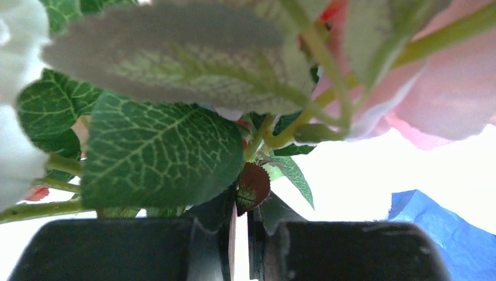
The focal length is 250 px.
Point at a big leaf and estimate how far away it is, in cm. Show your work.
Position in the image: (164, 154)
Edges: (87, 149), (240, 169)
Span in the image = sqrt((240 - 87)^2 + (169 - 149)^2) = 154 px
Real span: about 4.1 cm
Distance = focal length * real span / span in the image = 250 * 4.1 / 154 = 6.7 cm
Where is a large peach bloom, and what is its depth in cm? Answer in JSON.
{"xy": [438, 108], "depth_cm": 6.2}
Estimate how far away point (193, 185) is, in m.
0.067
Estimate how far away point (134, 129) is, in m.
0.062
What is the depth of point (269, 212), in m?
0.082
